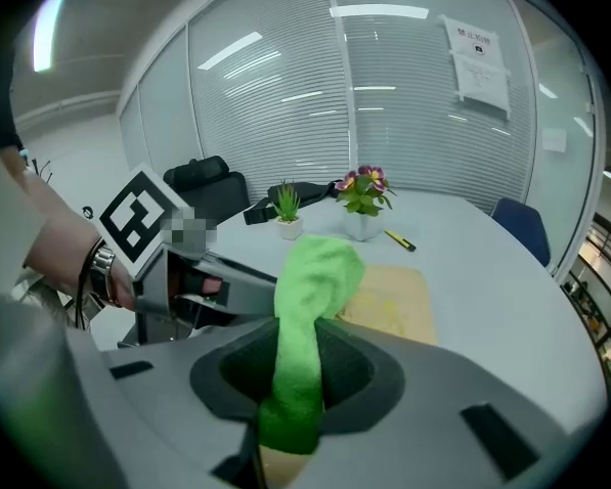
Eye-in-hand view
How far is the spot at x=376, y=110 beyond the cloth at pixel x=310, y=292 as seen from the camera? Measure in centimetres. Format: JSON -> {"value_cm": 44.4}
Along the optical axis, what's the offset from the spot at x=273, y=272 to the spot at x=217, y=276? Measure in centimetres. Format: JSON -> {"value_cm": -15.9}
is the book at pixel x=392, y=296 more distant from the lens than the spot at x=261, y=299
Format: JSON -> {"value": true}
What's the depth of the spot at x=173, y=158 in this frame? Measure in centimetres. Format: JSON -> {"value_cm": 108.4}
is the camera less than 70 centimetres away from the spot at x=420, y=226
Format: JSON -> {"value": true}
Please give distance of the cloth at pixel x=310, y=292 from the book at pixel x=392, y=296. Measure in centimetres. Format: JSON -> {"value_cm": 9.6}
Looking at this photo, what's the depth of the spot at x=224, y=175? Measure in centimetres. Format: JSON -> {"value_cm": 88.1}
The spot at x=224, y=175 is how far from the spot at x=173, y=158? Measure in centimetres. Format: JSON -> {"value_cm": 86.3}
